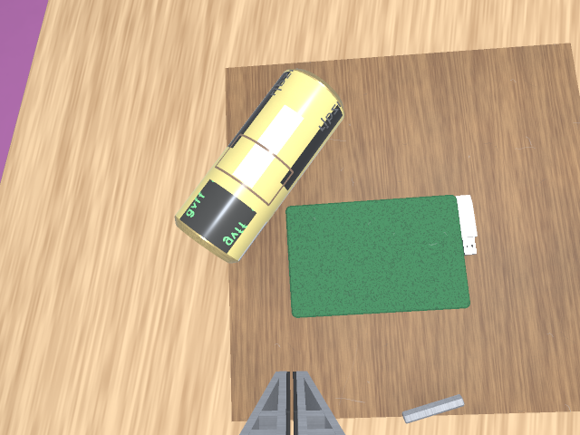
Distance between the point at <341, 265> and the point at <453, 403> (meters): 0.119
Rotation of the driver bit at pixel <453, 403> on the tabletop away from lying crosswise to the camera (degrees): 17
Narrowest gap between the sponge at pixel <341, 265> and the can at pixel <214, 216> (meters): 0.006
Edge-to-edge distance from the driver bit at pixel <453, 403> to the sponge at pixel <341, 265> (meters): 0.057
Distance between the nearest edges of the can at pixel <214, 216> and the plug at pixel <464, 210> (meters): 0.096
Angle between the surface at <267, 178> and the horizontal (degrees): 34
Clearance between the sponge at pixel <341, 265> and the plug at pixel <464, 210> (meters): 0.005
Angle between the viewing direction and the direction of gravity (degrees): 10
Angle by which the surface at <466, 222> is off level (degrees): 0
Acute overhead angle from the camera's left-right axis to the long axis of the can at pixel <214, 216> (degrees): 54
